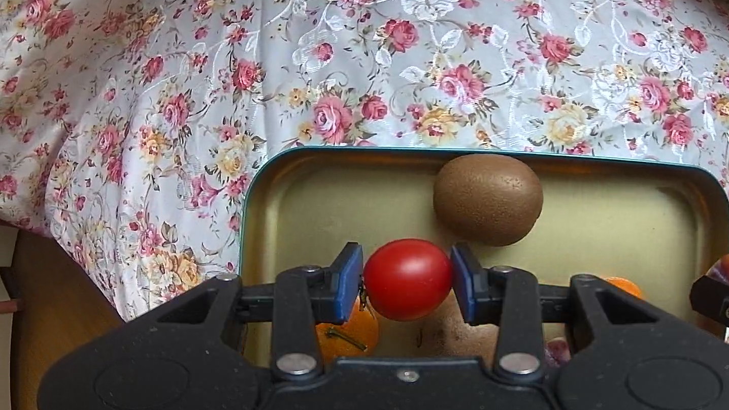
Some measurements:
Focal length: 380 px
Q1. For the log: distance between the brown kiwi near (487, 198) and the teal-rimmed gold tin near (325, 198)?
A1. 10.4 cm.

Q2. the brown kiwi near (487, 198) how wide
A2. 5.8 cm.

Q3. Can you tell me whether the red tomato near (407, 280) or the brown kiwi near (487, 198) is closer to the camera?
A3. The red tomato.

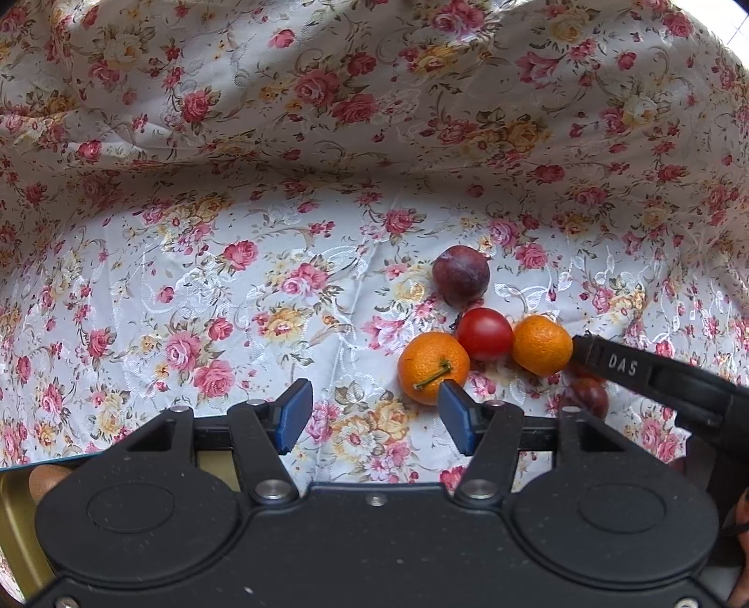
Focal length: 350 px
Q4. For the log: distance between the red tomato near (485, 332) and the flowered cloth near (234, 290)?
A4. 16.9 cm.

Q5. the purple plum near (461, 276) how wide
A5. 4.0 cm.

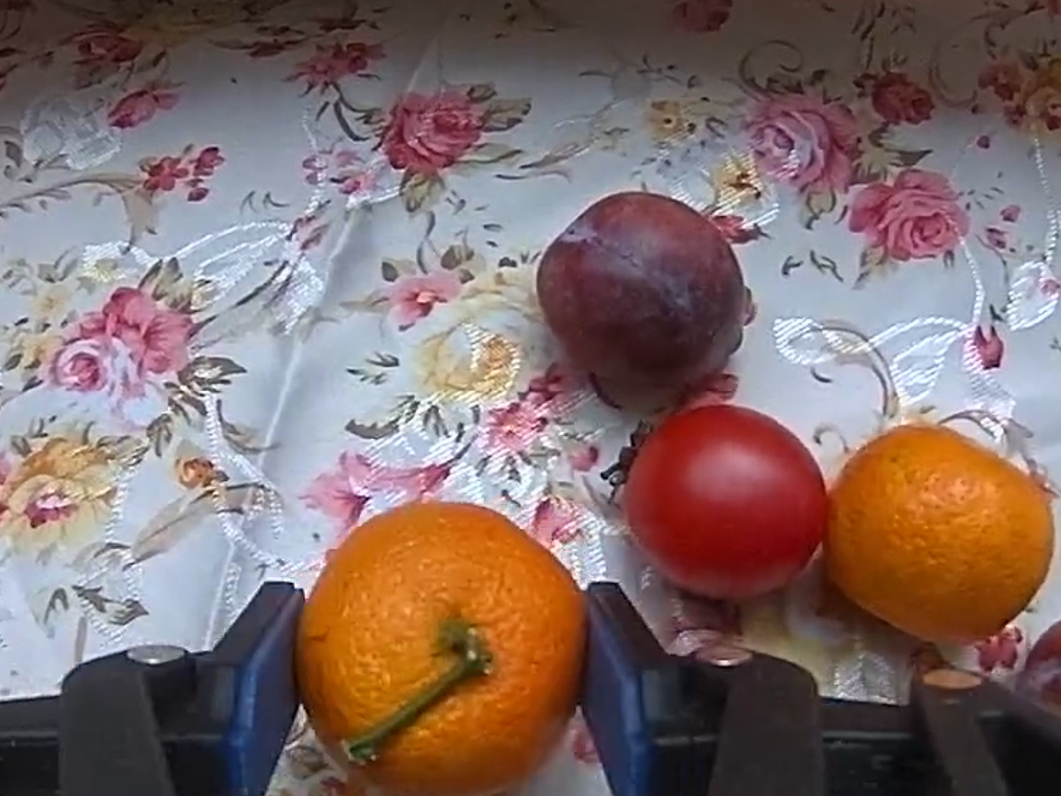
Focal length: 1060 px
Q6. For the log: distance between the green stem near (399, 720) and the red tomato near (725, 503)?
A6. 7.5 cm.

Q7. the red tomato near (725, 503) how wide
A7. 3.7 cm.

